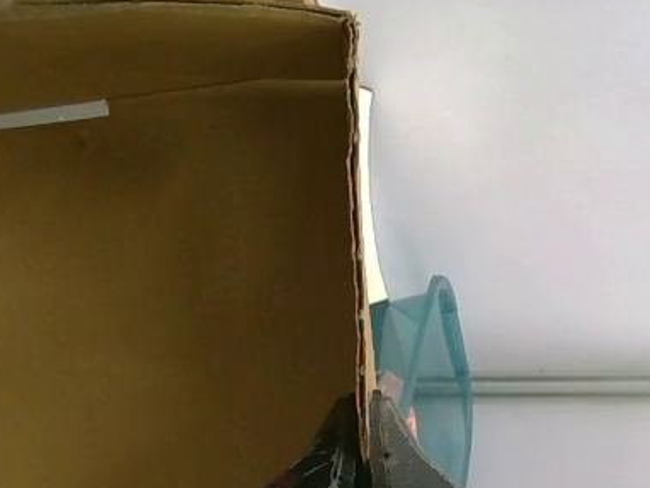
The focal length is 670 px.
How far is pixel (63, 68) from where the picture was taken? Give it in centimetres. 16.6
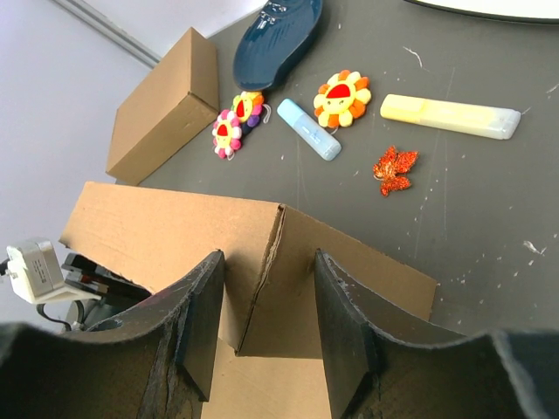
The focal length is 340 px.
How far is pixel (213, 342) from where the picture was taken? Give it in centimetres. 11.7
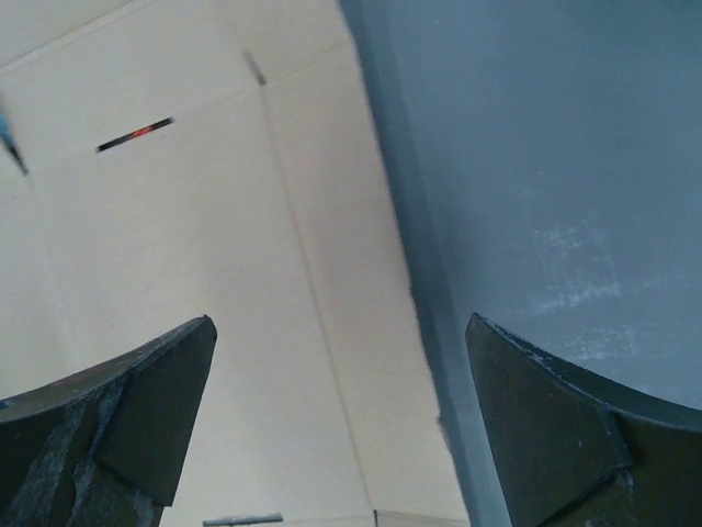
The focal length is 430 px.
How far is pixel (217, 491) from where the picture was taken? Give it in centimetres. 28.0
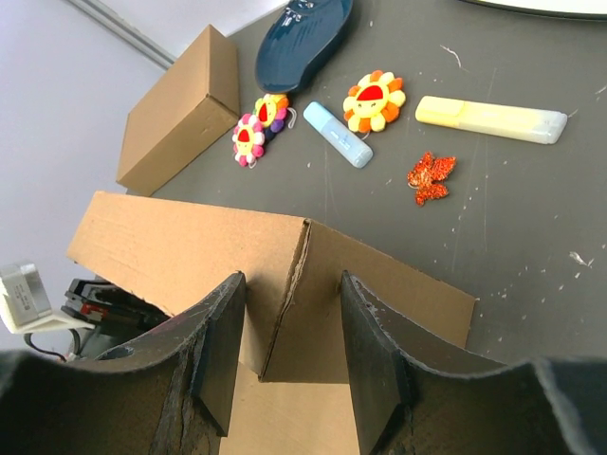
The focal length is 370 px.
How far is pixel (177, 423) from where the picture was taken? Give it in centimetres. 6.5
